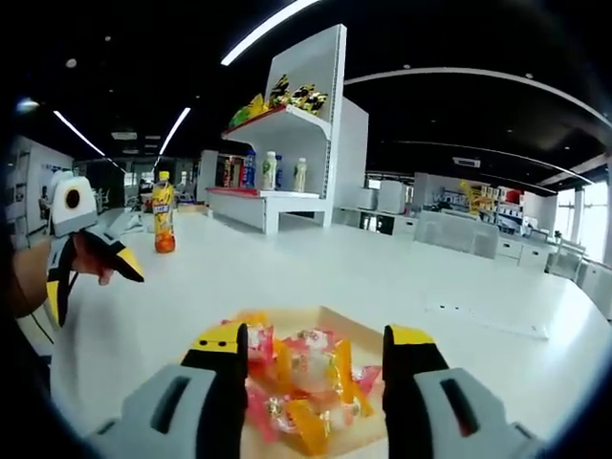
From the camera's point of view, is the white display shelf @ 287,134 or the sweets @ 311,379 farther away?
white display shelf
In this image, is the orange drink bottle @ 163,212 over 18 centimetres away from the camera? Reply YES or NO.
YES.
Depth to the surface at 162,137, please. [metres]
4.121
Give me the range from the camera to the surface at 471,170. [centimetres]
426.7
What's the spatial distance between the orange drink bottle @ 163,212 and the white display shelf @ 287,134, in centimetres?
77.9
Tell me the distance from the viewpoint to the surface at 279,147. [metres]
1.064
